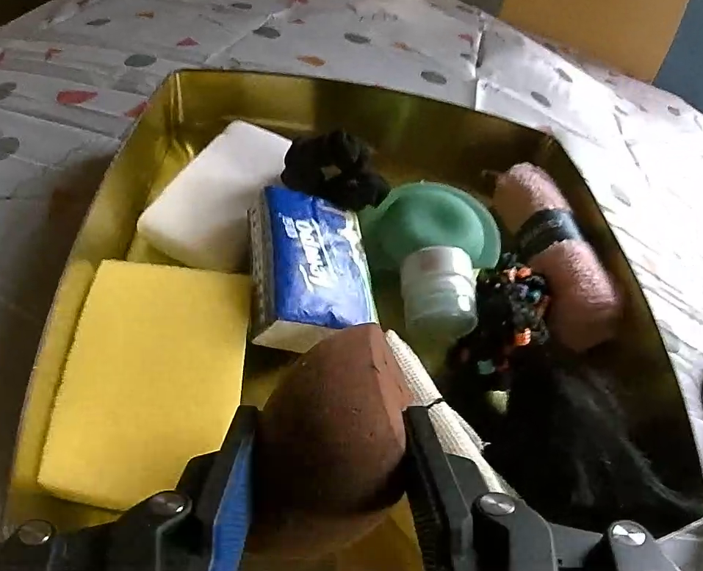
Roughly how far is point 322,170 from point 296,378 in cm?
13.8

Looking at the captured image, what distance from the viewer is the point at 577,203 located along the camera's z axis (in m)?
0.269

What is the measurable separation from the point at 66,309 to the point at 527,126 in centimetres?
30.2

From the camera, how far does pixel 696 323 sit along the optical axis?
31.4 centimetres

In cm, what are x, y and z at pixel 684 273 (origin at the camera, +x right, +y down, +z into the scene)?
(32.6, -1.4, 35.3)

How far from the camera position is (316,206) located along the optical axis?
213mm

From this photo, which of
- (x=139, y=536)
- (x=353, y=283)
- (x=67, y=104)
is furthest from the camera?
(x=67, y=104)

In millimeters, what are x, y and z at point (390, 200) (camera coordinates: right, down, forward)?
(21, -45, 236)

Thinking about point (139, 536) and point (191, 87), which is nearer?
point (139, 536)

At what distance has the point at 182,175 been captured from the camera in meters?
0.225

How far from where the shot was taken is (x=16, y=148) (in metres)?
0.244

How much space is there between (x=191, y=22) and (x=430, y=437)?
18.81 inches

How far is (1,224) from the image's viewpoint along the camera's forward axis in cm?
20.5

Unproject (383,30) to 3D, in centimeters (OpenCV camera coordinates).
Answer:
(4.1, -30.5, 47.9)

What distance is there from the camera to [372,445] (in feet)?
0.327

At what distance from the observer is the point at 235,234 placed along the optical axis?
21.3cm

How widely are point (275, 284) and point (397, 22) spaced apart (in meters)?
0.475

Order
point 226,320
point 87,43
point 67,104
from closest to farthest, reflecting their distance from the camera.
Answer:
1. point 226,320
2. point 67,104
3. point 87,43

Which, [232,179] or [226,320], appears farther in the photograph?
[232,179]

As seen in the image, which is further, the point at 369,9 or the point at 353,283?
the point at 369,9

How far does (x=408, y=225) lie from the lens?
22.2 cm

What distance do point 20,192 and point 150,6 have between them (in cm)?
33.9

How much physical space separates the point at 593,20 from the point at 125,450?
1068 mm
